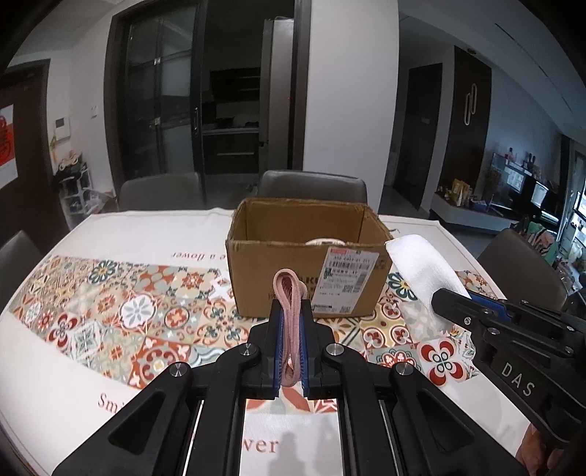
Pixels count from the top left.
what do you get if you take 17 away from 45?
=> 45 minus 17 is 28.
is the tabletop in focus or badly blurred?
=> mostly in focus
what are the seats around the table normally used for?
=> sitting on
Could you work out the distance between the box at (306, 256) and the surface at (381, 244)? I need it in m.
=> That's roughly 0.10 m.
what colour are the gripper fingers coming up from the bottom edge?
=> black
